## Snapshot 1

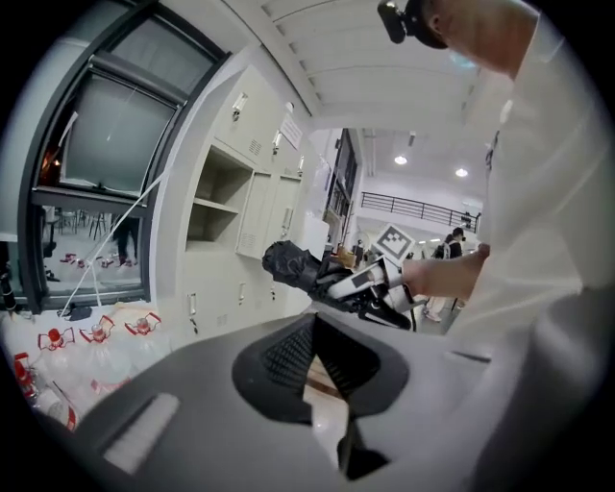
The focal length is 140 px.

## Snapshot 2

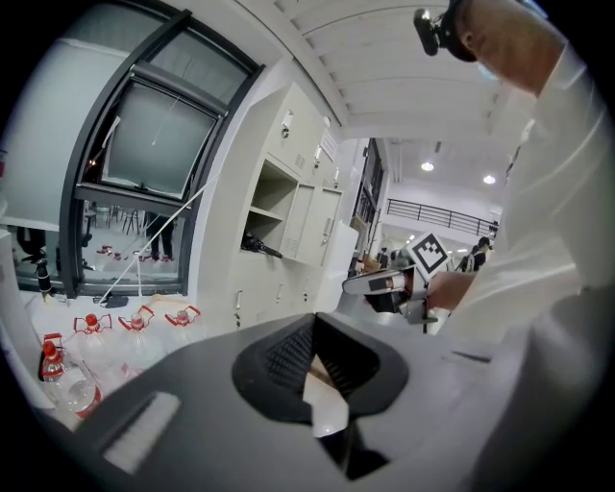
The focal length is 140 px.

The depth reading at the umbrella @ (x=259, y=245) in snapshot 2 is 68.2 cm.
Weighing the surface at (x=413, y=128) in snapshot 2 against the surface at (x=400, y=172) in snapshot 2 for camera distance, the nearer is the surface at (x=413, y=128) in snapshot 2.
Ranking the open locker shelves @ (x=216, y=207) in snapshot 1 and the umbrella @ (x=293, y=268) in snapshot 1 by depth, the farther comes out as the open locker shelves.
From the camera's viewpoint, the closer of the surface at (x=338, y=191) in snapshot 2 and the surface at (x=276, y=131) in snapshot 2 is the surface at (x=276, y=131) in snapshot 2.
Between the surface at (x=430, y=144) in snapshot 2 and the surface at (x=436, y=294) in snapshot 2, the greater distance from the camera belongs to the surface at (x=430, y=144) in snapshot 2.
